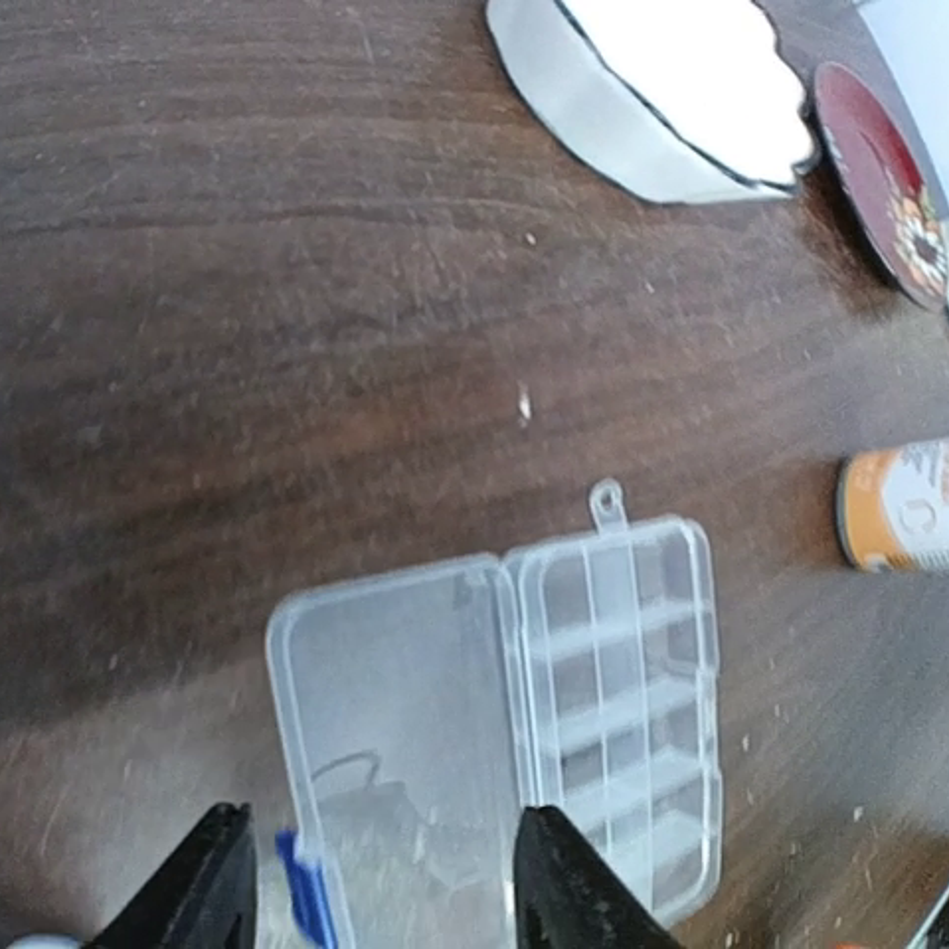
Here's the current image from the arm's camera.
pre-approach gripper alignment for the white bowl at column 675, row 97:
right 8.7 cm and up 12.9 cm
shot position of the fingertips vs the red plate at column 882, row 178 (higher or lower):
lower
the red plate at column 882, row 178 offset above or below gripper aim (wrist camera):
up 14.1 cm
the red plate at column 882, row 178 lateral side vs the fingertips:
right
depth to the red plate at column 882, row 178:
29.8 cm
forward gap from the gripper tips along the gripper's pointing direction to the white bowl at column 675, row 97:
13.7 cm
